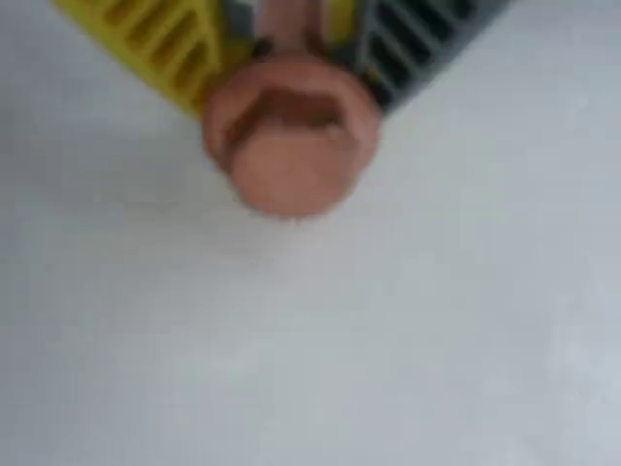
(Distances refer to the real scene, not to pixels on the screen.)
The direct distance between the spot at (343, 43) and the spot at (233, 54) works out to 0.9 in.
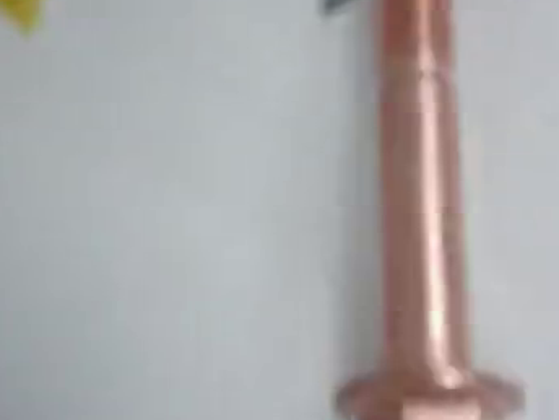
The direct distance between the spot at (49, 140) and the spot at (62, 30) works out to 1.3 in.
